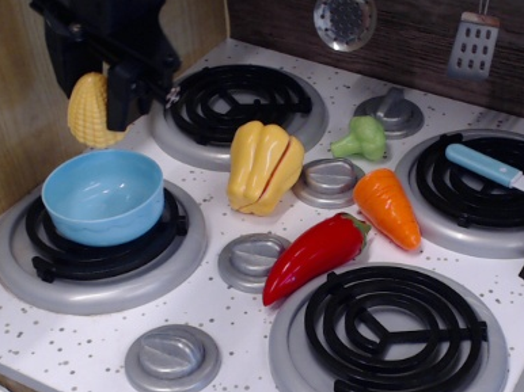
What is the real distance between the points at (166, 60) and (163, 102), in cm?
2.5
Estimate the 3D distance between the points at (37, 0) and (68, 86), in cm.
4.9
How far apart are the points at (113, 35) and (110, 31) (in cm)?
0.2
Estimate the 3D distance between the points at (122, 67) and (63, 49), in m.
0.045
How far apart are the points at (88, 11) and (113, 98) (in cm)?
4.8
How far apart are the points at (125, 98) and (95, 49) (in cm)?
3.3
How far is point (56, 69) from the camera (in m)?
0.470
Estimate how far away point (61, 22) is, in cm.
44.5
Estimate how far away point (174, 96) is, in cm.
44.4
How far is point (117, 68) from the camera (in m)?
0.433
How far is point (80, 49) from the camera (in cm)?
46.7
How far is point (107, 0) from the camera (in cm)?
40.5
